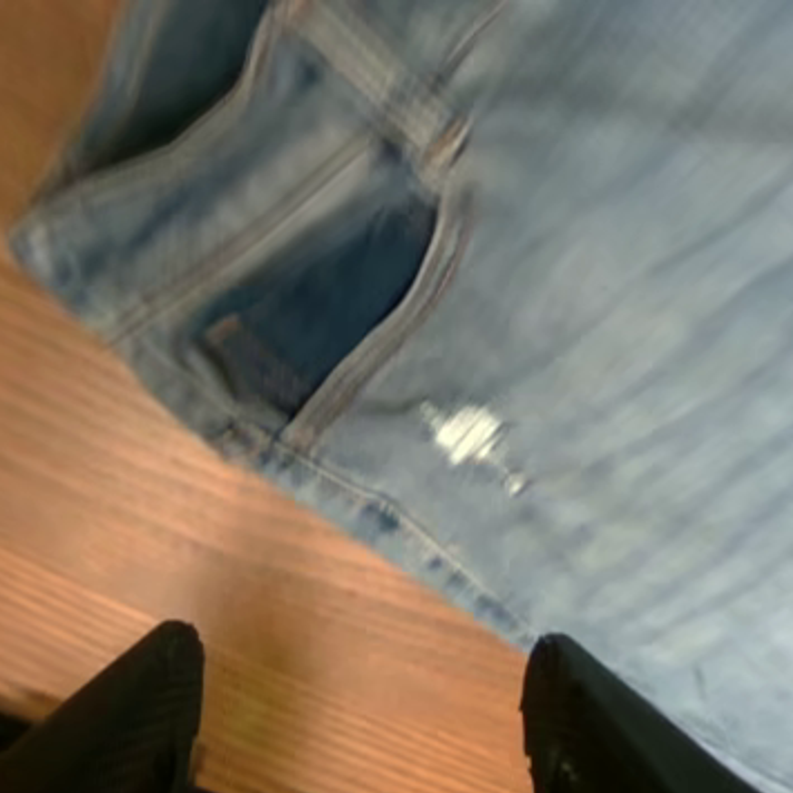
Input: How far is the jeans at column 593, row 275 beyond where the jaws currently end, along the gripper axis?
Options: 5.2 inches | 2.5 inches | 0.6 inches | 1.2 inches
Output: 5.2 inches
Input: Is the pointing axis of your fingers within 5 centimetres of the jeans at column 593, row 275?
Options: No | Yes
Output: No
